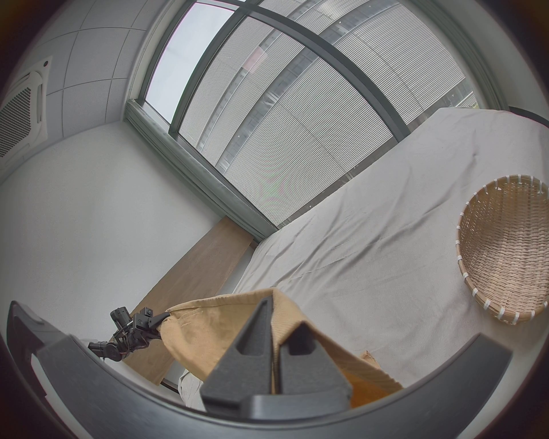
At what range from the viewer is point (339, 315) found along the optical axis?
33.4 centimetres

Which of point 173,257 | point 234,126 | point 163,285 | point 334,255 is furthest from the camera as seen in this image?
point 234,126

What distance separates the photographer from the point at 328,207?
0.929 m

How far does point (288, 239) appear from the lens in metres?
1.067

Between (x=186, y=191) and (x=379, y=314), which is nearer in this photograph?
(x=379, y=314)

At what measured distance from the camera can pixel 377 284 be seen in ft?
1.034

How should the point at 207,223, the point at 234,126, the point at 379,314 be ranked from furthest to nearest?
the point at 207,223 → the point at 234,126 → the point at 379,314

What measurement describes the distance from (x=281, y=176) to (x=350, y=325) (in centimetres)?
119.5

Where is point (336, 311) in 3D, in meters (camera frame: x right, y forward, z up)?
(0.175, 0.351, -0.252)

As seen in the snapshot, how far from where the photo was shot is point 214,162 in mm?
1445

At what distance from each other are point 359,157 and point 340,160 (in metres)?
0.156

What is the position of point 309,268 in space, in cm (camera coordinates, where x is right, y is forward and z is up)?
(15.2, 60.2, -20.3)

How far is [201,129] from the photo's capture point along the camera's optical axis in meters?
1.281

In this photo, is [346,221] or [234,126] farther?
[234,126]

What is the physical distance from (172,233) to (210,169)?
2.434ft

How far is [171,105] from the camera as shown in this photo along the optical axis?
121.9 cm

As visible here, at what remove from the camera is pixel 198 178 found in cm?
133.6

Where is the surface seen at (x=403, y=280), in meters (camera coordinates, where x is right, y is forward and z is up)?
(0.305, 0.260, -0.140)

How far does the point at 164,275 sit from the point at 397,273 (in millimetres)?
1273

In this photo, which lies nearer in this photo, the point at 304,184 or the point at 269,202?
the point at 304,184

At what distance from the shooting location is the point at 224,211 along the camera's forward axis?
1.479 metres

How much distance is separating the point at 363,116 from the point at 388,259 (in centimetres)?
104.0

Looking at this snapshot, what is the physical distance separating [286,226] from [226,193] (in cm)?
64.4
